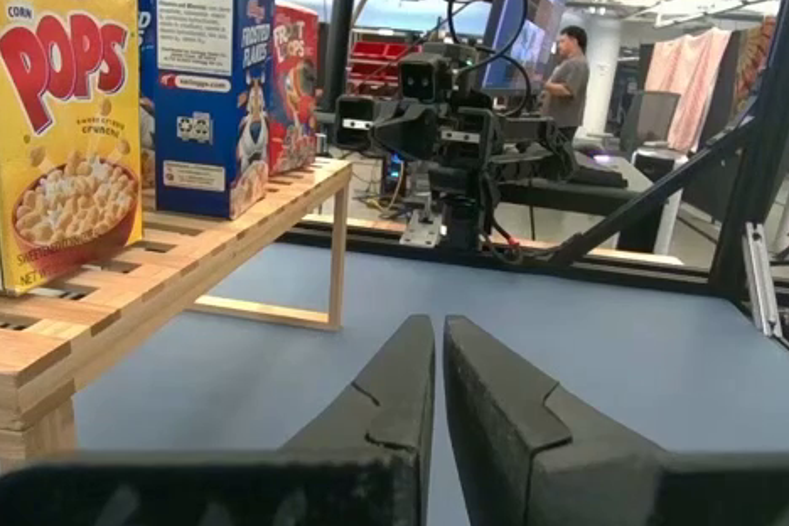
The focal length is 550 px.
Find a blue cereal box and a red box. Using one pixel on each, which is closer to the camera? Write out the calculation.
Blue cereal box: pixel (213, 7), depth: about 25.3 cm
Red box: pixel (292, 122), depth: about 38.6 cm
Depths: 25.3 < 38.6
Closer: blue cereal box
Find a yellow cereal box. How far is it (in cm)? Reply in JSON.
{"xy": [4, 9], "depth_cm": 15.5}
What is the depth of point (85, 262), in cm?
20.1
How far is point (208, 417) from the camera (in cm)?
39.0
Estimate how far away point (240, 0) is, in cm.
25.7
